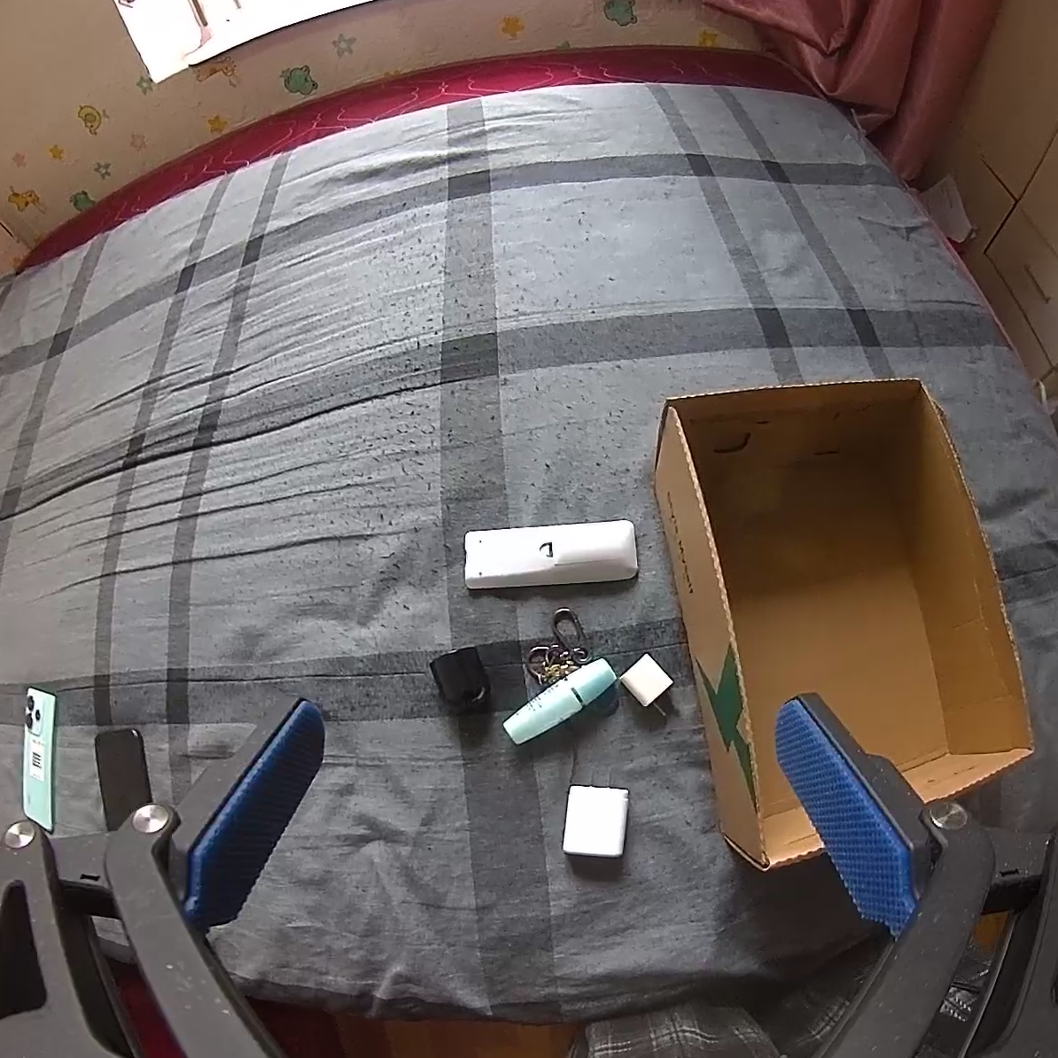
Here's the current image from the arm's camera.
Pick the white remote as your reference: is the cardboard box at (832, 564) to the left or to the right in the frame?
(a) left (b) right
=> b
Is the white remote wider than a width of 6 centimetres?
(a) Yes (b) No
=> b
